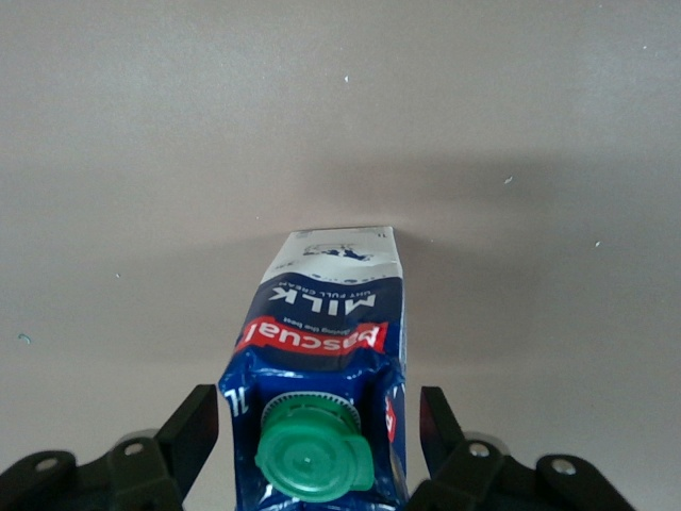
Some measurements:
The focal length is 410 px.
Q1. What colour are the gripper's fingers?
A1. The gripper's fingers are black.

Q2. Give me the range from the camera to the spot at pixel [426, 207]. Answer in mm. Leave out the unit.
A2. 296

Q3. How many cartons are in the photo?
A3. Just one carton.

Q4. Compute the depth of the spot at pixel [167, 399] in camera coordinates. Answer in mm. Leave out the unit.
A4. 355

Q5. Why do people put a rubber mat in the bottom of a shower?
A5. It helps stop them from slipping on the wet floor.

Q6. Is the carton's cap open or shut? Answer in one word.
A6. Shut

Q7. How far is the milk seen at [319, 319] from me, looking through this camera? Answer in mm. Leave out the unit.
A7. 163

